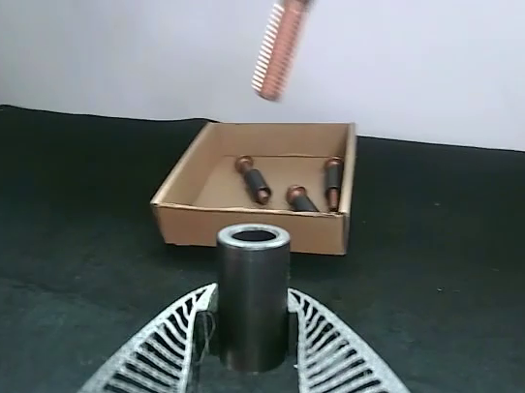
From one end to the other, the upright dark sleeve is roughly 1.6 inches.
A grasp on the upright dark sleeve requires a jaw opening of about 0.8 inches.
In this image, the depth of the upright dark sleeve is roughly 4.6 inches.
